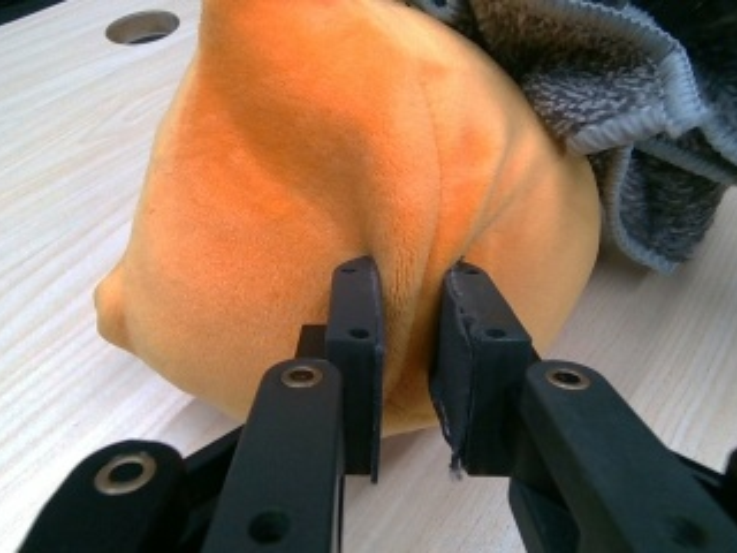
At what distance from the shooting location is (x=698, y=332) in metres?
0.186

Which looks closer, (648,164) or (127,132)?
(648,164)

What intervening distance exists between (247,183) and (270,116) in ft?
0.048

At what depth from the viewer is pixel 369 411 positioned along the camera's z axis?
0.079 meters

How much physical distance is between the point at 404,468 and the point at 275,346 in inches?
3.00

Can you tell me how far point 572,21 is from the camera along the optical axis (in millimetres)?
113

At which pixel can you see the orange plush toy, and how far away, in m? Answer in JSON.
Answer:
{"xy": [337, 194], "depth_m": 0.100}

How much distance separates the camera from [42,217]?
22.8cm

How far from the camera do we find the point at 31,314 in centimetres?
19.4

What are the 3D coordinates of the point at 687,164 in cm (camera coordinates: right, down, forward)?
(9.3, -3.3, 14.5)

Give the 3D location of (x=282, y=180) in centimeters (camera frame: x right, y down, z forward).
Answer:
(-1.8, -2.0, 10.2)

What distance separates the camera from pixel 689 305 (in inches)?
7.64

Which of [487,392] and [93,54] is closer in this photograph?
[487,392]

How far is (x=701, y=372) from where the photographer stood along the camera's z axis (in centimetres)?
17.6

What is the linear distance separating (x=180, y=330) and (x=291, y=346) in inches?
1.01

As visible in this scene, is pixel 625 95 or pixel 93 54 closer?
pixel 625 95

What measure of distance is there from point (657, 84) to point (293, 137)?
77mm

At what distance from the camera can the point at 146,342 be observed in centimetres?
11.7
